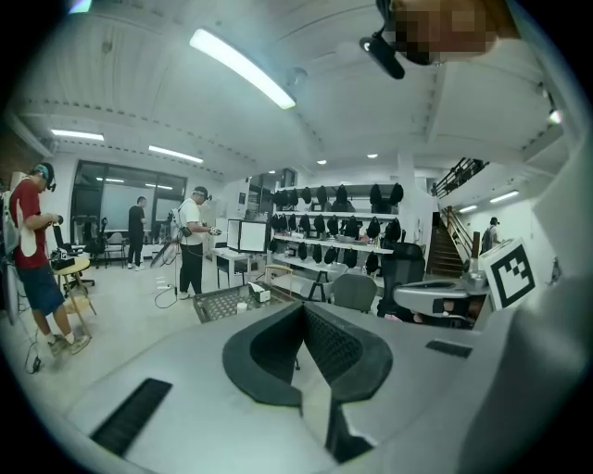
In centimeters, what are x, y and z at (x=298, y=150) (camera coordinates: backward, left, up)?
(-264.2, 1.6, 179.0)

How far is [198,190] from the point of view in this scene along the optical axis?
1.642 m

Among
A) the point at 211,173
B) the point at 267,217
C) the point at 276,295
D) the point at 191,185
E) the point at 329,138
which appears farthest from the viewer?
the point at 267,217

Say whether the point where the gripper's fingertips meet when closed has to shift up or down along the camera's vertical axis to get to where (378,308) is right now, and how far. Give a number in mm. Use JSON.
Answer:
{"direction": "down", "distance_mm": 680}

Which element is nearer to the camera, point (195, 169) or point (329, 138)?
point (329, 138)

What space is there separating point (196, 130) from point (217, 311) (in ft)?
9.886

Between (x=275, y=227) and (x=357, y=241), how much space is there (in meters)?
1.326

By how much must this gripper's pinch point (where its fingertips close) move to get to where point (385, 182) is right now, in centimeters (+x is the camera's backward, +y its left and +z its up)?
(-137.3, -104.0, 70.4)

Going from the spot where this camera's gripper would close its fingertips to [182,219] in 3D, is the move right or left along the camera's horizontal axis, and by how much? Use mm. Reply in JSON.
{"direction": "left", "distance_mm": 1503}

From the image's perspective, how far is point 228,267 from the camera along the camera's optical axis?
2.155 meters

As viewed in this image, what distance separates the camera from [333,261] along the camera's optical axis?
5.979 feet

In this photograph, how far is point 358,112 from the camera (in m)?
1.461

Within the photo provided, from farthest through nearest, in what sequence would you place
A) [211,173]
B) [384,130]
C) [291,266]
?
1. [211,173]
2. [291,266]
3. [384,130]

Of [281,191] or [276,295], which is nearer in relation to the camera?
[276,295]

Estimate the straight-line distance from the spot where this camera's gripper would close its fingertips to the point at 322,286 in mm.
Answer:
1419

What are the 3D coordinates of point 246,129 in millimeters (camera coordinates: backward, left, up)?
(-2008, 921, 1879)

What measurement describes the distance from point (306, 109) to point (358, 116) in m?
0.741

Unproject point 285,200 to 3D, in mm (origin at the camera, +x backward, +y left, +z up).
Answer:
(-2250, 226, 591)

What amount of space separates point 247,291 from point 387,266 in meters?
1.325

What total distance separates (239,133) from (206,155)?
4.584 feet

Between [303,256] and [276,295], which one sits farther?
[303,256]

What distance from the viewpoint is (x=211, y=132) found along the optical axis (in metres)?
2.009

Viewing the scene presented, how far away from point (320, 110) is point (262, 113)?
2.758ft

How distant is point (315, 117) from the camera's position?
66.46 inches

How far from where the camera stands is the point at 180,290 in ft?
5.657

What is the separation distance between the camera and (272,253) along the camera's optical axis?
2434mm

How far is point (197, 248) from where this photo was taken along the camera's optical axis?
166.1 cm
